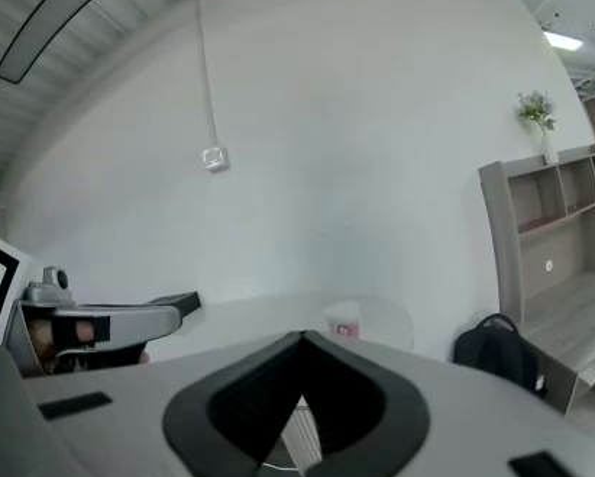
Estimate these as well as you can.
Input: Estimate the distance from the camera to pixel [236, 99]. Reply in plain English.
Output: Judging by eye, pixel [236, 99] is 32 inches from the camera.
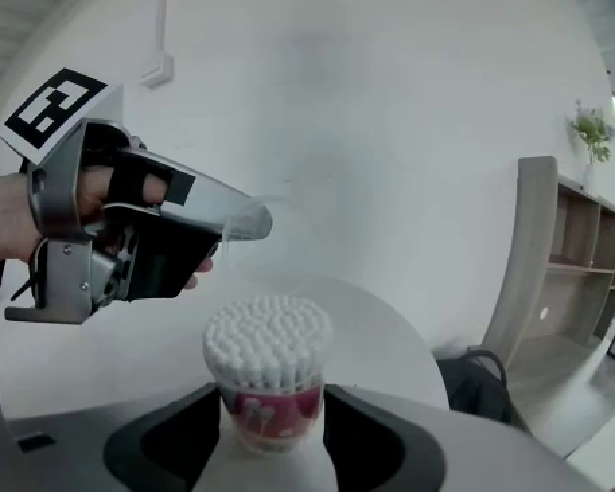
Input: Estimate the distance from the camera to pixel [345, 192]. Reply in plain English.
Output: Judging by eye, pixel [345, 192] is 19 inches from the camera.
